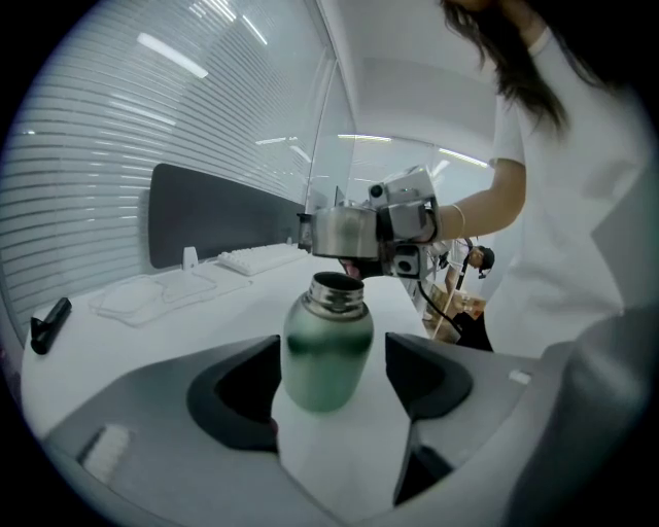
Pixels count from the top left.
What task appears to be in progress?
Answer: Removing or replacing a bottle's lid.
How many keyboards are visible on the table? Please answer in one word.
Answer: One
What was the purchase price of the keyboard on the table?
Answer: The photo does not show what the keyboard cost.
Between the green bottle at (326, 350) and the surface at (306, 168), what's closest to the camera? Tell me briefly.
Answer: The green bottle at (326, 350) is closest.
